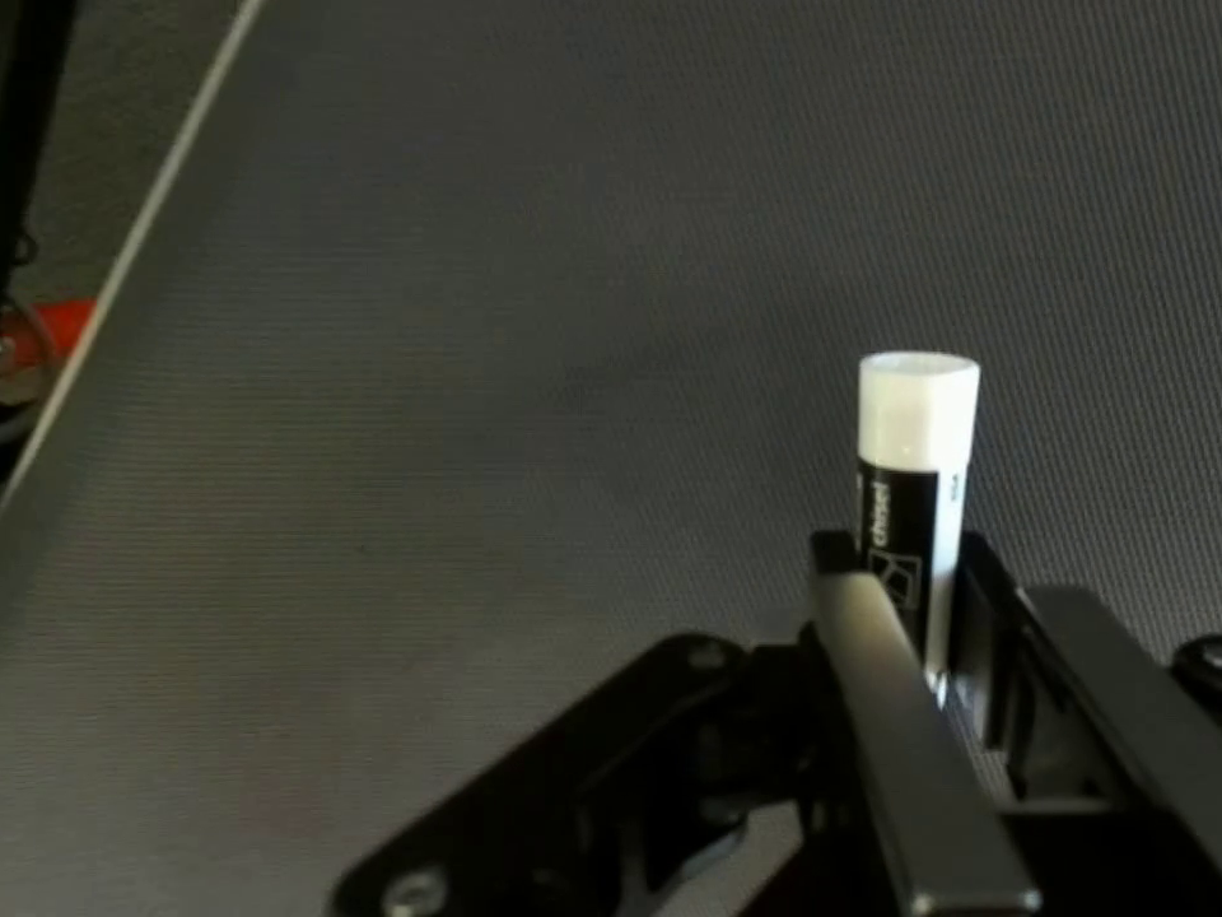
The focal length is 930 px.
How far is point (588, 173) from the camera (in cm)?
17.7
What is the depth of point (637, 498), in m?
0.20
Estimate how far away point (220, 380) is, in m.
0.19
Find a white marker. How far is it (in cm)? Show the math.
Pixel: (917, 386)
Edges: (858, 507), (961, 518)
Span in pixels = sqrt((961 - 858)^2 + (518 - 507)^2) = 104 px
Physical span: about 1.6 cm
Distance from the camera = focal length * physical span / span in pixels = 930 * 1.6 / 104 = 14.3 cm
